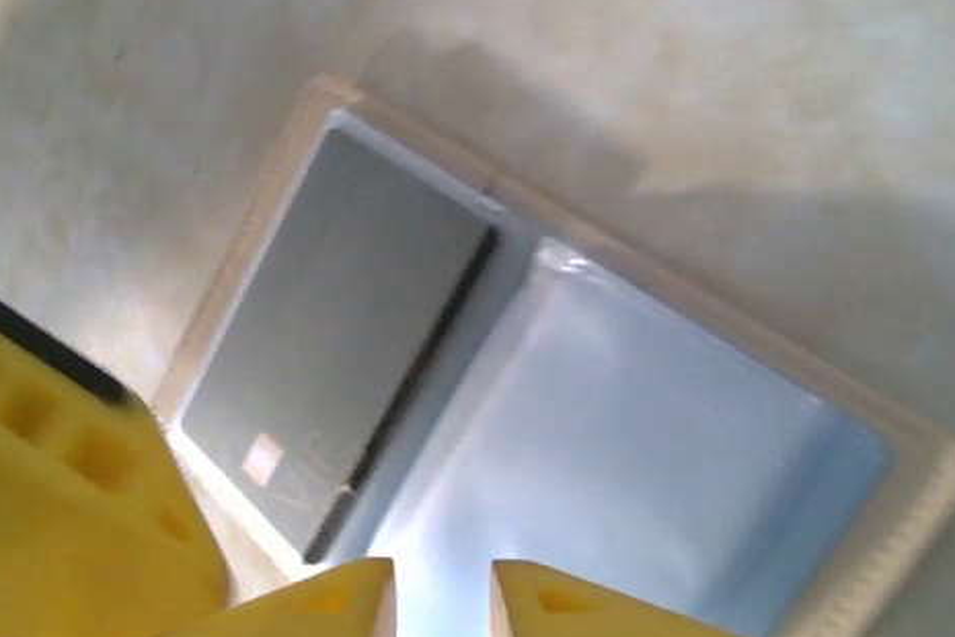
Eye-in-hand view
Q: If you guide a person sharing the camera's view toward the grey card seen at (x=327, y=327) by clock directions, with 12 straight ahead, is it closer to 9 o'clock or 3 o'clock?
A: 9 o'clock
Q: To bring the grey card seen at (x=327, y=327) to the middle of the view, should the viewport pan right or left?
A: left
